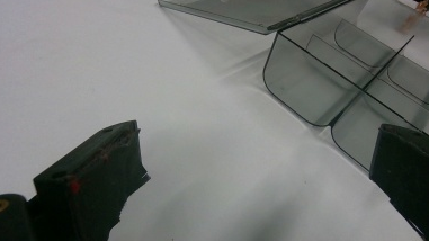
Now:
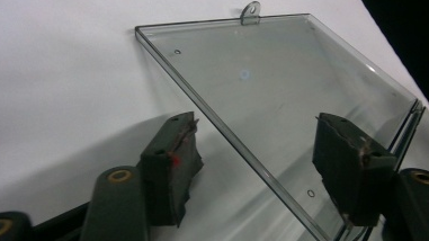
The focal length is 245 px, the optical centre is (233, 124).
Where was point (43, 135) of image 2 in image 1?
[129, 41]
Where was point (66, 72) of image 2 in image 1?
[132, 22]
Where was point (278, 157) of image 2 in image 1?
[261, 44]
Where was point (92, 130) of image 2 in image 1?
[149, 39]
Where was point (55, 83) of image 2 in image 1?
[129, 26]
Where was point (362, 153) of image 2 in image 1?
on the gripper
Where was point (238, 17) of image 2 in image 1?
out of view
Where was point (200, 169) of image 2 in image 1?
on the gripper
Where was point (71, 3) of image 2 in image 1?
[127, 0]
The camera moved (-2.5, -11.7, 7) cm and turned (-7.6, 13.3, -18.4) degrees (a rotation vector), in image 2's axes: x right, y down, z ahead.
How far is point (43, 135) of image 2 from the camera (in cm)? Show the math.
Same point in image 1: (129, 41)
Lens distortion: small
With the camera's turn undone = (129, 41) rotated by (7.6, -13.3, 18.4) degrees = (90, -56)
Parallax in y = -56 - 135 = -191 px
Pixels from centre = -56 - 124 = -180 px
Depth = (focal length * move down - pixels from centre * move ahead) / parallax = (245 * (-11.7) - (-180) * 7) / (-191) = (-2866.5 - (-1260)) / (-191) = -1606.5 / (-191) = 8.4 cm
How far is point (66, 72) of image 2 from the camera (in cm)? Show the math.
Same point in image 1: (132, 22)
Lens distortion: small
With the camera's turn undone = (132, 22) rotated by (7.6, -13.3, 18.4) degrees = (100, -78)
Parallax in y = -78 - 72 = -150 px
Pixels from centre = -78 - 124 = -202 px
Depth = (focal length * move down - pixels from centre * move ahead) / parallax = (245 * (-11.7) - (-202) * 7) / (-150) = (-2866.5 - (-1414)) / (-150) = -1452.5 / (-150) = 9.7 cm
